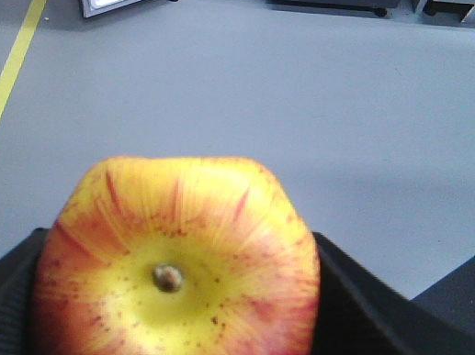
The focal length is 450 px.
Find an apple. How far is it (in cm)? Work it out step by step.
Pixel: (177, 270)
Opposite edges: (37, 270), (318, 270)
Apparent size = 318 - 37 = 281 px
Actual size ≈ 6.2 cm
Depth = focal length · actual size / apparent size = 450 · 6.2 / 281 = 9.9 cm
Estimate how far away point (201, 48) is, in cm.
163.3
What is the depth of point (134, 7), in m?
1.753
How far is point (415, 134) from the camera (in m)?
1.441
